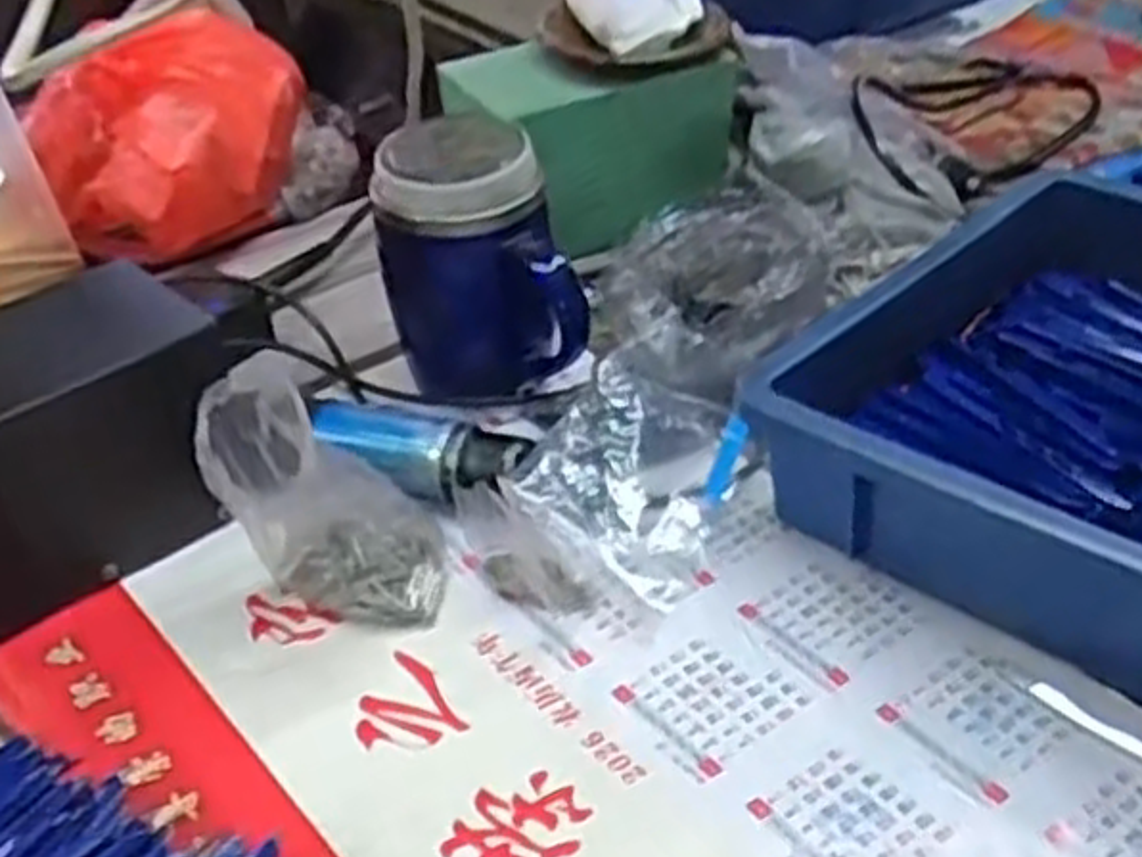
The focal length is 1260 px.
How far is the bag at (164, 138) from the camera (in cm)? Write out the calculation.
Opposite edges: (55, 201), (303, 80)
Physical size ≈ 16.8 cm
Size in the image = √((303 - 55)² + (201 - 80)²) = 276 px
Depth = focal length · physical size / size in the image = 1260 · 16.8 / 276 = 76.7 cm
